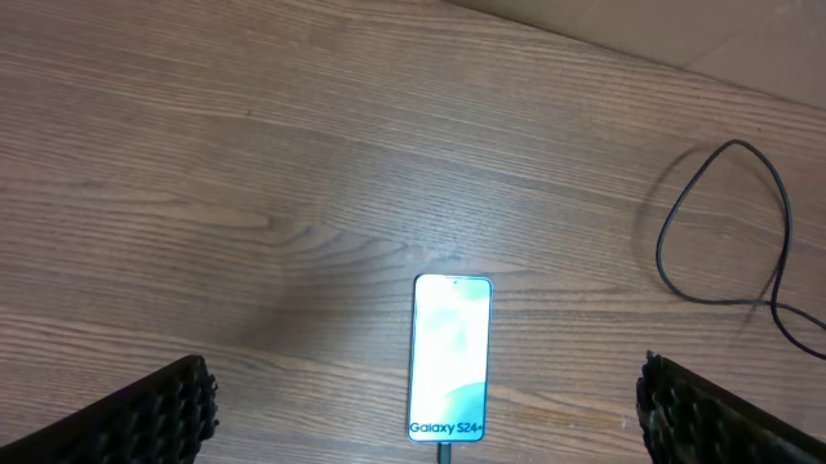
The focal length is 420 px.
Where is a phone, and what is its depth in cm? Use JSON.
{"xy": [452, 297], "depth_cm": 40.3}
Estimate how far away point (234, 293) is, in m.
0.38
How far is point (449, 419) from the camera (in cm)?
39.7
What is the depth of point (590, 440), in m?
0.43
